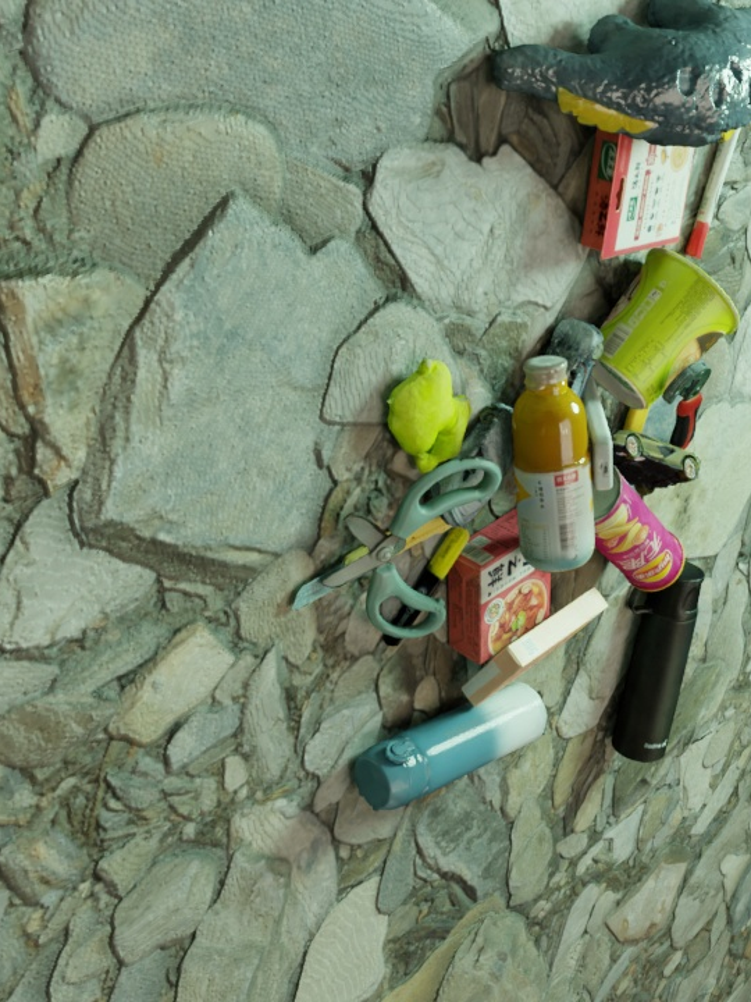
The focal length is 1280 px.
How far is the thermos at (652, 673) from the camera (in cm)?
151.0
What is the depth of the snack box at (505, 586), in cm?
120.5
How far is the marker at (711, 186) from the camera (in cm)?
126.1
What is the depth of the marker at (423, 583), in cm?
112.6
